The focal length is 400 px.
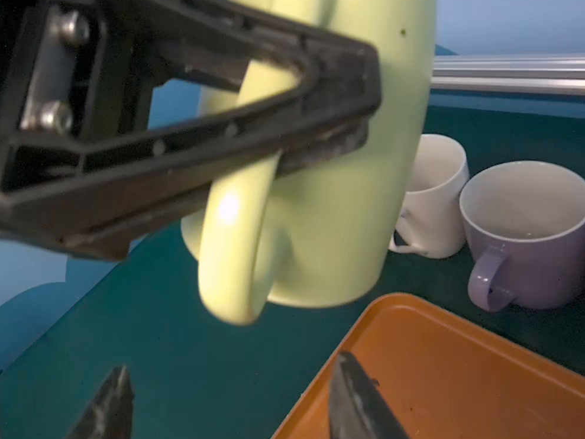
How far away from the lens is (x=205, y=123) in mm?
78

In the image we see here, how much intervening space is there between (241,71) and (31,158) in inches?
2.18

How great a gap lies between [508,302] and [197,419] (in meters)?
0.306

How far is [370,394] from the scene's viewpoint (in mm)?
81

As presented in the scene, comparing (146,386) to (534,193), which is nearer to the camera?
(534,193)

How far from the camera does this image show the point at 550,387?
362 mm

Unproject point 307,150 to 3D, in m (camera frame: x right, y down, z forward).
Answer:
(0.003, -0.016, 0.100)

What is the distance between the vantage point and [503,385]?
37.1cm

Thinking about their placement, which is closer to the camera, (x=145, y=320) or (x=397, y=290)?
(x=397, y=290)

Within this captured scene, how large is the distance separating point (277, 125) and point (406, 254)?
41.9cm

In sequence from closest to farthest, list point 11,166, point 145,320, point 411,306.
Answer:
point 11,166 < point 411,306 < point 145,320

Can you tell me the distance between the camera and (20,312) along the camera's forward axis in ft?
1.951

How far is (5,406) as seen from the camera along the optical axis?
52.2 cm

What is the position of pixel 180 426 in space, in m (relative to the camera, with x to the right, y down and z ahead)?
(-0.120, 0.196, 0.425)

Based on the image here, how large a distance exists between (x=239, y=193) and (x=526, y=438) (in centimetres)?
33.9

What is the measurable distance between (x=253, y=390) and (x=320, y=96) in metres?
0.390

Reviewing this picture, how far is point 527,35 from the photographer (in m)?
0.515

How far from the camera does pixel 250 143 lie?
3.29 inches

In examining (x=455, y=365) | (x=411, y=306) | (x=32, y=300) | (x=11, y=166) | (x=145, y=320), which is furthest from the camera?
(x=32, y=300)

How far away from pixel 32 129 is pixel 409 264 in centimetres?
44.3

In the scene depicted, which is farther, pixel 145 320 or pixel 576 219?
pixel 145 320

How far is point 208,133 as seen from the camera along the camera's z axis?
3.20 inches

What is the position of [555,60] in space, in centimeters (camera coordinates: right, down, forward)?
(28.8, -17.2, 50.2)
